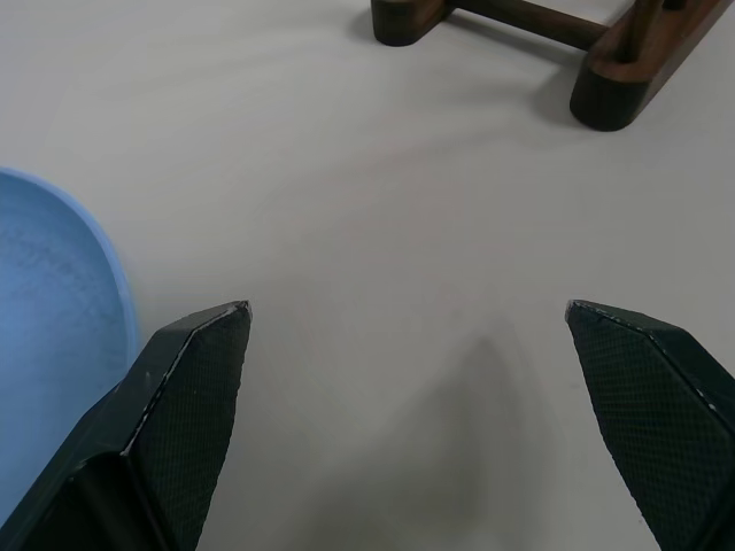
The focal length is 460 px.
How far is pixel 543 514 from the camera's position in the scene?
0.100m

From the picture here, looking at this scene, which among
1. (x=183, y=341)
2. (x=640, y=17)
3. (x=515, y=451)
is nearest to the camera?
(x=183, y=341)

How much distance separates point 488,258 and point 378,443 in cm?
6.5

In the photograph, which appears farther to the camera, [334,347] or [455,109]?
[455,109]

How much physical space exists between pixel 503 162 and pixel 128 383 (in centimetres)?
14.1

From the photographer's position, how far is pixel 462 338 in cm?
12.8

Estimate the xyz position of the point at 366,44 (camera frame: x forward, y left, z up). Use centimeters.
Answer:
(21.1, 0.0, 11.0)

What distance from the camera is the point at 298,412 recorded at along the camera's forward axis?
0.390 ft

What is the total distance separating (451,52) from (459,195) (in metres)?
0.085

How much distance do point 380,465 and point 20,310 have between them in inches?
4.96

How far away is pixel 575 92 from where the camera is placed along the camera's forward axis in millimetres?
167

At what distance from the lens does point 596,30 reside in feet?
0.560

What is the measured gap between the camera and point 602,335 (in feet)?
0.289

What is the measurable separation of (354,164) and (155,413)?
12.7cm

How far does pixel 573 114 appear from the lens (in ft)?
0.562

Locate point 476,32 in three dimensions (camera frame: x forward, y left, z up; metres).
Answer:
(0.206, -0.050, 0.113)

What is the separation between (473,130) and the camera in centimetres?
17.4

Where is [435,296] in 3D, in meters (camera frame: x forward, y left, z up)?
(0.136, -0.020, -0.006)

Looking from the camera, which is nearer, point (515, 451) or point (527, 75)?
point (515, 451)

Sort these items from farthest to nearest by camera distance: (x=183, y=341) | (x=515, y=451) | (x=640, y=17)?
(x=640, y=17)
(x=515, y=451)
(x=183, y=341)

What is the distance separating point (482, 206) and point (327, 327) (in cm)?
6.7

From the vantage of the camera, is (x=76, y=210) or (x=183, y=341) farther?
(x=76, y=210)

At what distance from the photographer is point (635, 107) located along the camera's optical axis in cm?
15.8
